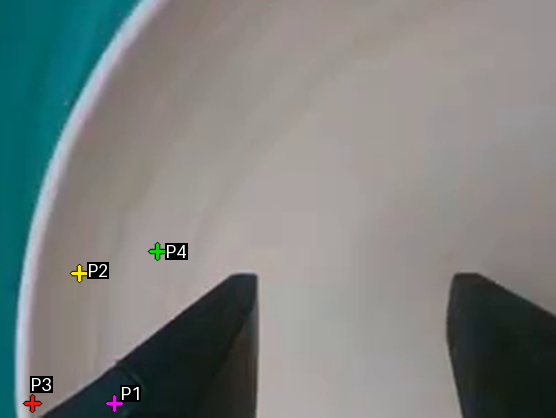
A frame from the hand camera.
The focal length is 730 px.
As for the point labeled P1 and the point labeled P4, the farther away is the point labeled P4.
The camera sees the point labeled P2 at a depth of 131 mm.
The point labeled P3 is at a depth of 133 mm.
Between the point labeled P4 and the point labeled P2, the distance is 16 mm.
